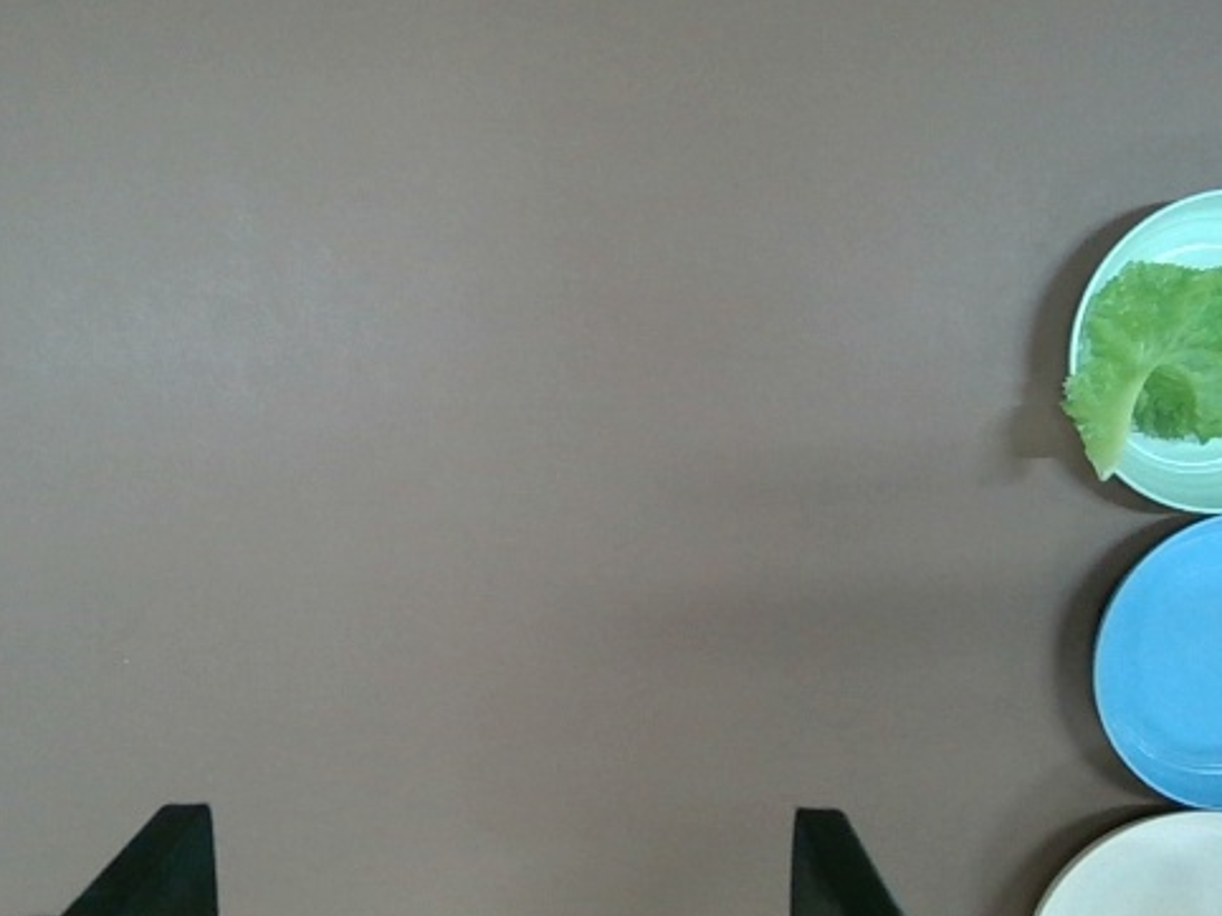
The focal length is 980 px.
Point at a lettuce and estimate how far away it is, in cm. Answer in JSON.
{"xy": [1182, 358], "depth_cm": 60.2}
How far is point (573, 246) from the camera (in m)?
0.61
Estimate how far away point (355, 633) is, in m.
0.64
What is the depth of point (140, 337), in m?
0.61
